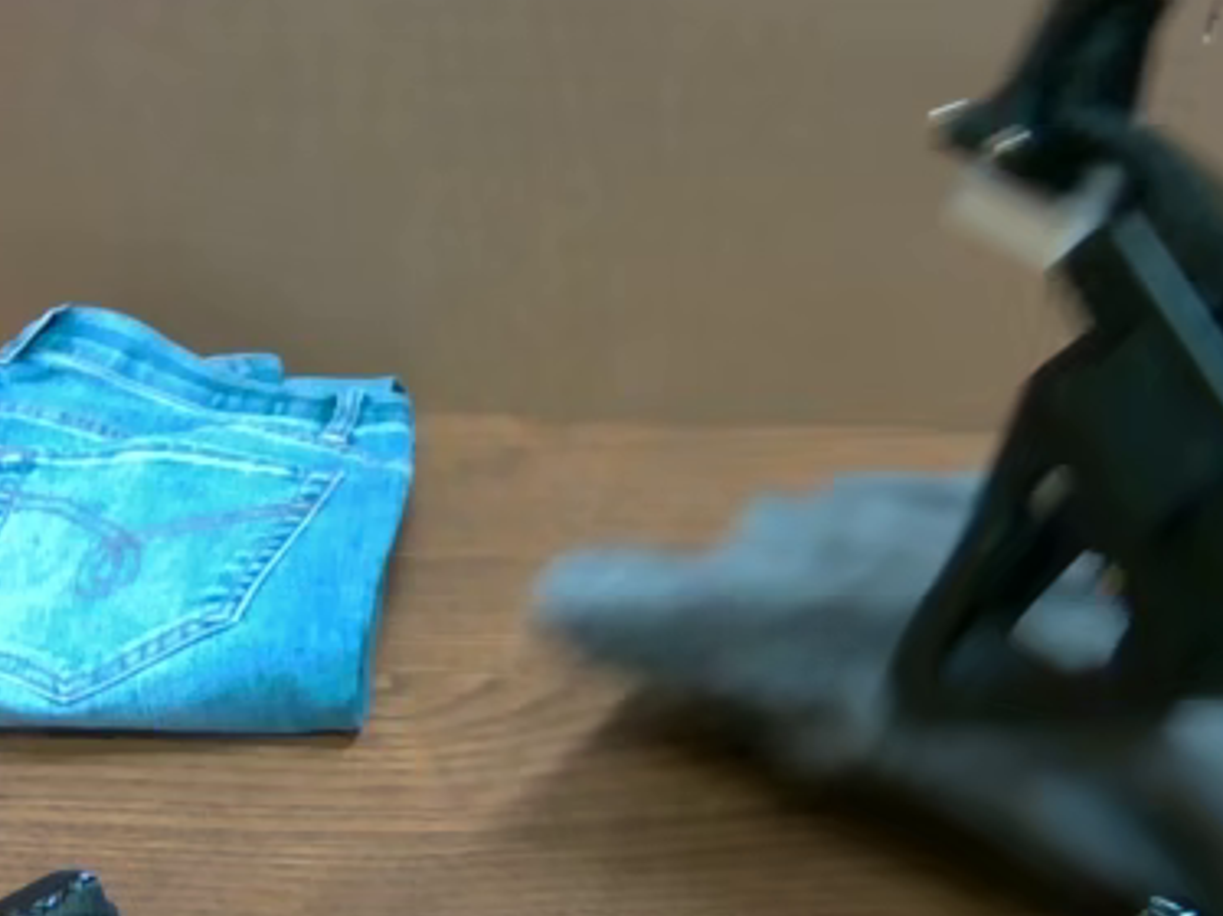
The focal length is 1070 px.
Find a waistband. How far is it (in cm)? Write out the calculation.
Location: (89, 338)
Endpoints: (26, 329), (411, 421)
Span in pixels = sqrt((411 - 26)**2 + (421 - 329)**2) = 396 px
Real span ~ 19.5 cm
Distance from the camera = focal length * real span / span in pixels = 1070 * 19.5 / 396 = 52.7 cm
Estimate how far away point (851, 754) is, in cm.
32.0
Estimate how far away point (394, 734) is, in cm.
37.5
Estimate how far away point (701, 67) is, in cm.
52.1
